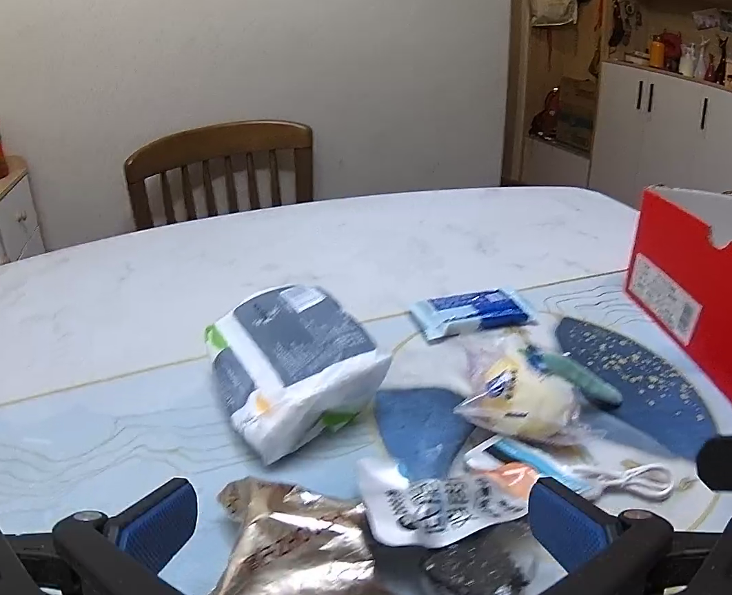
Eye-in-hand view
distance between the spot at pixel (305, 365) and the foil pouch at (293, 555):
123 millimeters
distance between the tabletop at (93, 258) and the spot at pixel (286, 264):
240 millimeters
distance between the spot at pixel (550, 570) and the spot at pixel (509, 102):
3318 millimeters
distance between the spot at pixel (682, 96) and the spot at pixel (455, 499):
2458 millimeters
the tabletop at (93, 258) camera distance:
540 millimeters
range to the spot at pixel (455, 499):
213 millimeters
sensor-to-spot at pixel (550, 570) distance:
210 millimeters
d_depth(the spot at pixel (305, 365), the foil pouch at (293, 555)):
107 millimeters
